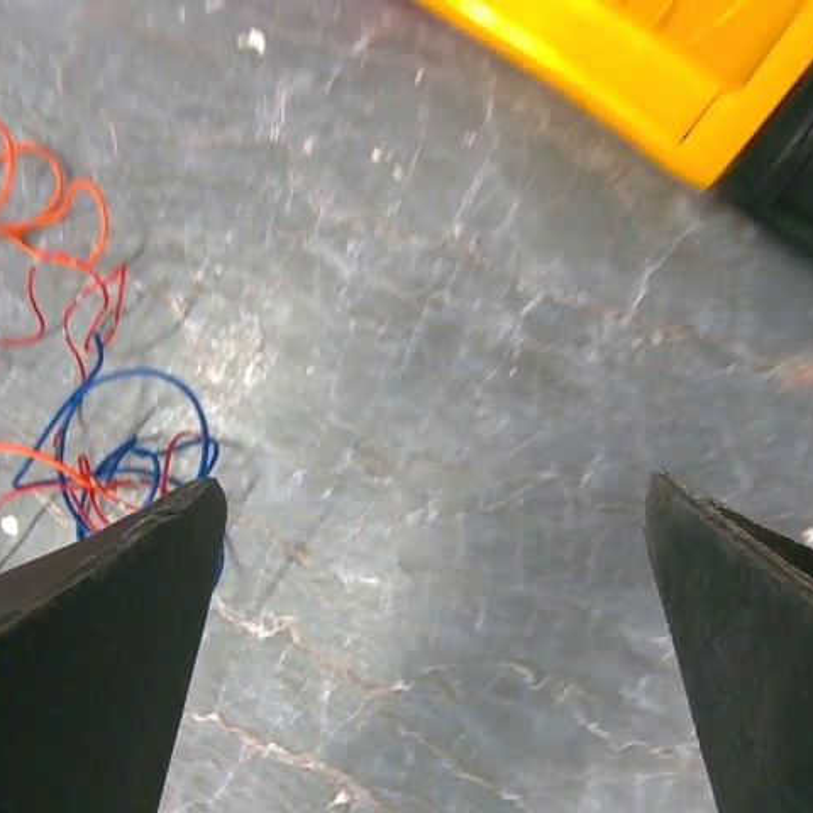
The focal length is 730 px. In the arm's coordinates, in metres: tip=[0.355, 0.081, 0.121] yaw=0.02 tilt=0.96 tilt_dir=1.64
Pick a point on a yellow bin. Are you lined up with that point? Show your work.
Yellow bin: pixel (678, 68)
Going straight down, the gripper lands at: (457, 480)
Offset right in the image ≈ 0.068 m
Offset up in the image ≈ 0.121 m
Image right, in the arm's axes = (cos(yaw), sin(yaw)) = (cos(0.02), sin(0.02)) = (1.000, 0.020)
Image up, in the arm's axes = (-sin(yaw), cos(yaw)) = (-0.020, 1.000)
Move = offset right × image right + offset up × image up = 0.068 × (1.000, 0.020) + 0.121 × (-0.020, 1.000) = (0.066, 0.122) m
Goal = tip + move = (0.355, 0.081) + (0.066, 0.122) = (0.421, 0.203) m
Distance to move = √(0.066² + 0.122²) = 0.139 m
Lined up (within 0.02 m)? 0.139 ≥ 0.02, so no
